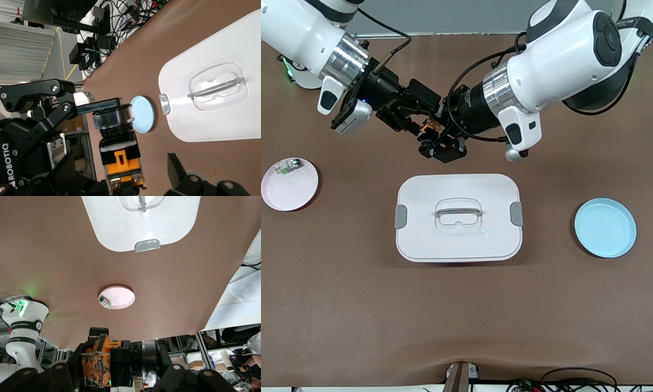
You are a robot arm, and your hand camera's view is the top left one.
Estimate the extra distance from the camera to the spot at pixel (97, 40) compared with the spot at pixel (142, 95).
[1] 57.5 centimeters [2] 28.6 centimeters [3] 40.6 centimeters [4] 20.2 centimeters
2
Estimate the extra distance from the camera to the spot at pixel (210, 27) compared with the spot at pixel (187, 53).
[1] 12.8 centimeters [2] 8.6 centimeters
2
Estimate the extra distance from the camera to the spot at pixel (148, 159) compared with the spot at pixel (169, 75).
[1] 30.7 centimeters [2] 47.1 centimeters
1
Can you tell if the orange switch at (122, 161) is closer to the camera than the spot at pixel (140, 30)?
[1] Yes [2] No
1
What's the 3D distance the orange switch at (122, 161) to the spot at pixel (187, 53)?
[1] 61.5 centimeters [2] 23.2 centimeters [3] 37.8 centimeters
3
